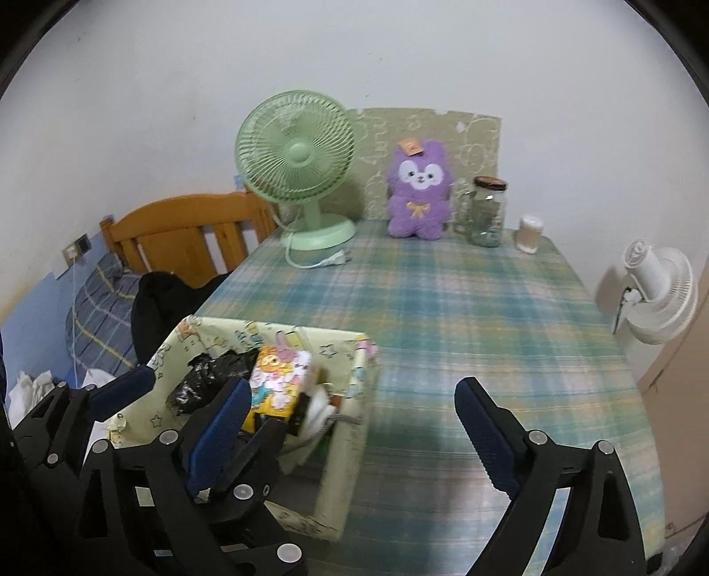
(1) Give the depth of point (x=475, y=279) relative to the camera. Report lengths in cm.
Solution: about 43.2 centimeters
(2) What's the camera's distance to point (x=138, y=188) in cm?
Solution: about 71.3 centimeters
(3) What is the direct line distance between point (x=225, y=159) and point (x=412, y=514) in cm?
Solution: about 83.3 centimeters
